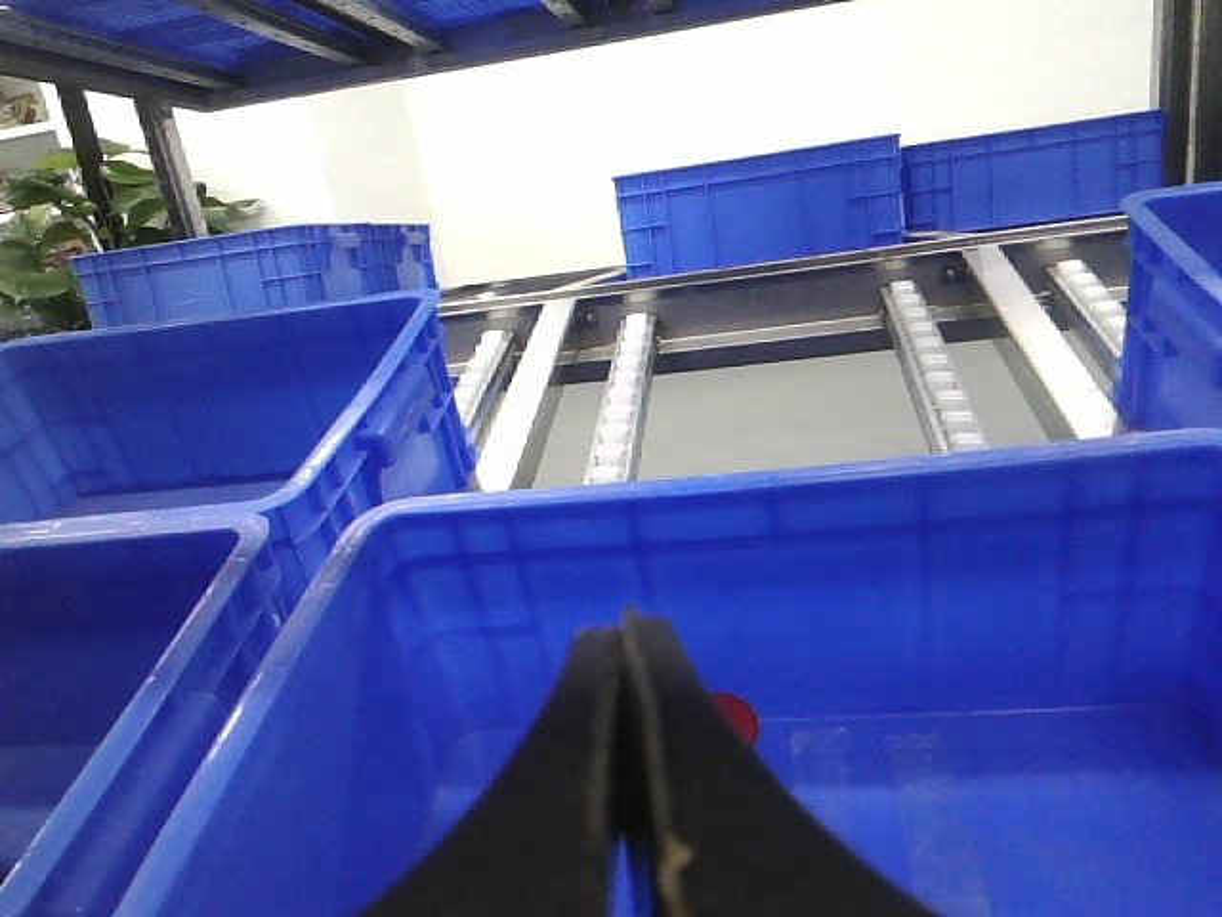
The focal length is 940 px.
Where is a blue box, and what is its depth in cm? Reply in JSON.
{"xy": [291, 266], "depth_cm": 154.8}
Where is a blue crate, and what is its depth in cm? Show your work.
Location: (821, 199)
Endpoints: (623, 228), (899, 188)
Size in pixels = sqrt((899 - 623)**2 + (228 - 188)**2) = 279 px
True size ~ 42.3 cm
Distance = focal length * true size / size in pixels = 940 * 42.3 / 279 = 142.5 cm
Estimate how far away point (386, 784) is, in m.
0.469
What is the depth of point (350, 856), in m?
0.427
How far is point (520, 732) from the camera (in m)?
0.550
